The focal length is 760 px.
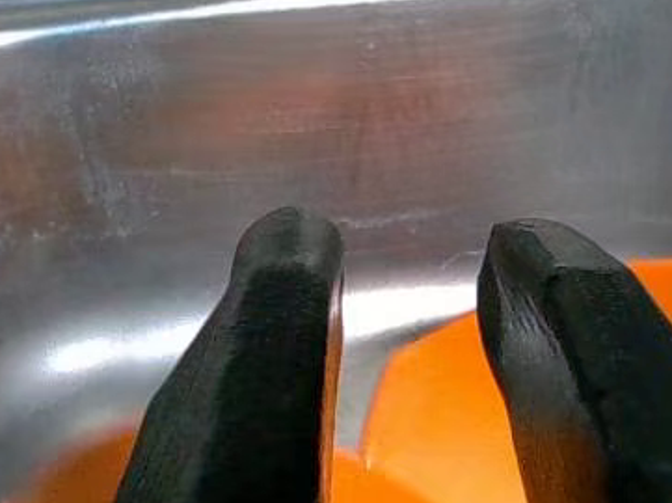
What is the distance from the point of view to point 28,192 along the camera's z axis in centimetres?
32.6

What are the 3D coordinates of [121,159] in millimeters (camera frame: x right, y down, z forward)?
(-96, -42, 331)

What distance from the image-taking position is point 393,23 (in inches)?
12.65

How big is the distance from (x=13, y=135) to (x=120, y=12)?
6.8 centimetres

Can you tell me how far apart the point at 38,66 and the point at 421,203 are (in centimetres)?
18.8

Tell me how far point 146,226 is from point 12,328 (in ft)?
0.250

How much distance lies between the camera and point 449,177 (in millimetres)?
367

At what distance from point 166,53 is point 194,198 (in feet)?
0.231

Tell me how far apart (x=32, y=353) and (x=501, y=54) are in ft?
0.853

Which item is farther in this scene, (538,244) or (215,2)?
(215,2)

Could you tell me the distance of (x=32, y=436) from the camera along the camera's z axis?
0.335 metres

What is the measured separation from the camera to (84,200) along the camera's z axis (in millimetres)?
337

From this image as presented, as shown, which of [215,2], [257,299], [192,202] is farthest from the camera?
[192,202]

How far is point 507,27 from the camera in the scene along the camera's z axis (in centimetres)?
32.6

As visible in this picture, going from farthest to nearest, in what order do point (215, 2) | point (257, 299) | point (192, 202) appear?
1. point (192, 202)
2. point (215, 2)
3. point (257, 299)

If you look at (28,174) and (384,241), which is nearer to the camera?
(28,174)

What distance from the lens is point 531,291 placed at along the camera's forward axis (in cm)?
7.8

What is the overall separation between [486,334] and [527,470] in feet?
0.075

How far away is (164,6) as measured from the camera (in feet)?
1.000

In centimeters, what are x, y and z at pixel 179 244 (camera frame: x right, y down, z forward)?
(-7.5, -0.4, 36.1)

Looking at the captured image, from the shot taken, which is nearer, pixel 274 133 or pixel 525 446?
pixel 525 446

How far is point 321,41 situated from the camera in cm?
32.2

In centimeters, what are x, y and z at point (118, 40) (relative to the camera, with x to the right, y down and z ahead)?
(-9.1, -8.9, 30.5)
